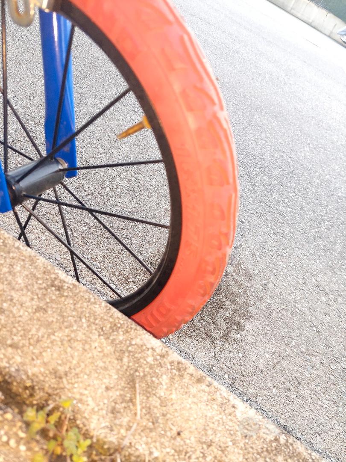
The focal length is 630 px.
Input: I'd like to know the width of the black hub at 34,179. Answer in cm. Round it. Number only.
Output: 3
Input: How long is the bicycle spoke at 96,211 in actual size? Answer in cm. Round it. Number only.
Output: 13
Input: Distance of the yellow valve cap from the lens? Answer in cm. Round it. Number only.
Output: 46
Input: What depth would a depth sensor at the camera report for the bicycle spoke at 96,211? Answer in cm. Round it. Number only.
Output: 53
